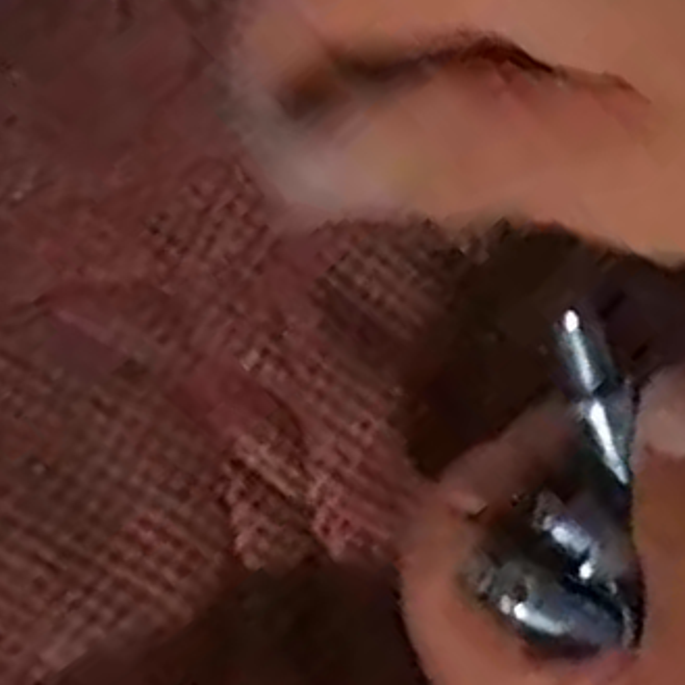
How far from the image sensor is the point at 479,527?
0.817 ft

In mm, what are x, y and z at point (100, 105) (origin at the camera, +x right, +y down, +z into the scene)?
(-46, -46, 283)

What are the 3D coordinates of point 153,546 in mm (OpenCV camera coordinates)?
(-33, 36, 266)

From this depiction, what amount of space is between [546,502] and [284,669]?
0.180ft

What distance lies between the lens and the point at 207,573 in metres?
0.27

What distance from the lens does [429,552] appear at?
9.83 inches

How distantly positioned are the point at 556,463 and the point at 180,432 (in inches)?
2.77

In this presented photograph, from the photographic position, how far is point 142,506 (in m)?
0.27

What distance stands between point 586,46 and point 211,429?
0.383 ft

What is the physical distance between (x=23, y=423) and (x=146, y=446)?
23 mm

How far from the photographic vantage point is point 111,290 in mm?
278

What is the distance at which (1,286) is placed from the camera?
10.98 inches

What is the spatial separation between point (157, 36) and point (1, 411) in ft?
0.25

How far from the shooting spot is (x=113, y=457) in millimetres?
271

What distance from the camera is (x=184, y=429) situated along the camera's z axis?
27.3 centimetres

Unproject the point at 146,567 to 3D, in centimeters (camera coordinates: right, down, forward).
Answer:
(-3.4, 4.0, 26.5)

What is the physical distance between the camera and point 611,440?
24.9cm
